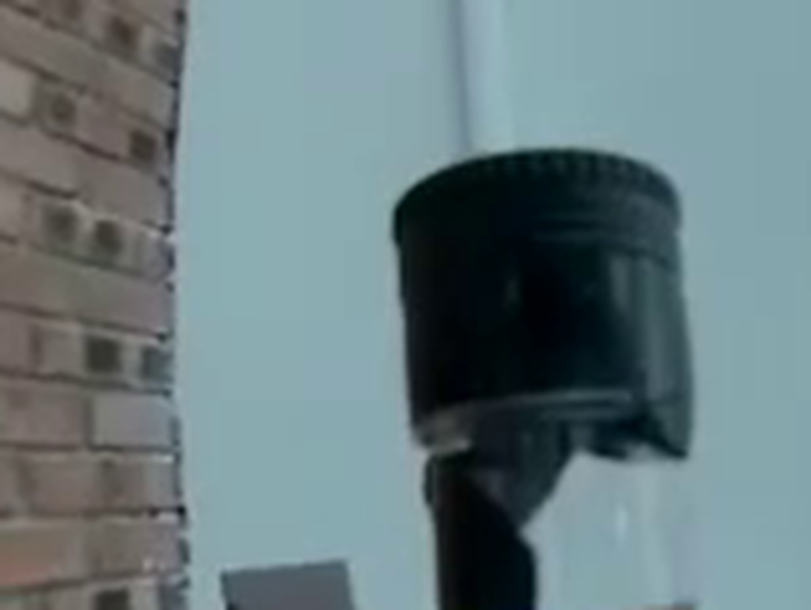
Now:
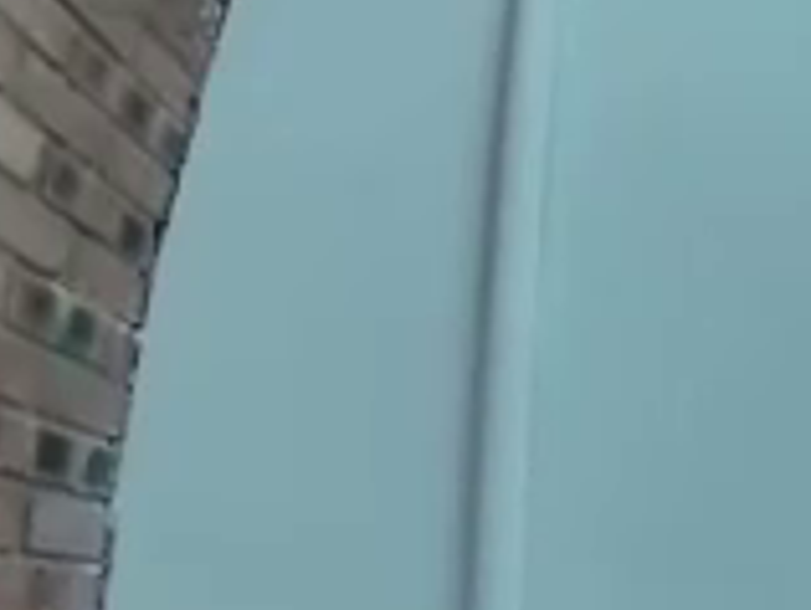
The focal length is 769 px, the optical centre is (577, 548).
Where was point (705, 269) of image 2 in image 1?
[681, 22]
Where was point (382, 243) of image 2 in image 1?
[364, 88]
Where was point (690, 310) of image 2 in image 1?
[672, 66]
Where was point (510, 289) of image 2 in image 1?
[486, 93]
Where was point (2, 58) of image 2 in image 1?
out of view
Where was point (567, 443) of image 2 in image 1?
hidden
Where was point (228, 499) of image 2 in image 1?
[267, 365]
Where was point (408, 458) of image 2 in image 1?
hidden
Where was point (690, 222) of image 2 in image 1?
out of view
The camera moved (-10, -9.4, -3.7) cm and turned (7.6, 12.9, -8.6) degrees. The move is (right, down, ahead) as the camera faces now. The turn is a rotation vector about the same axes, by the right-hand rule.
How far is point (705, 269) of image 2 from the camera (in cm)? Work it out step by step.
In image 1: (681, 22)
Lens distortion: too large to triangulate
Depth ≈ 63.4 cm
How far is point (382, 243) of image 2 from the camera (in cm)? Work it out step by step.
In image 1: (364, 88)
Lens distortion: too large to triangulate
Depth ≈ 67.0 cm
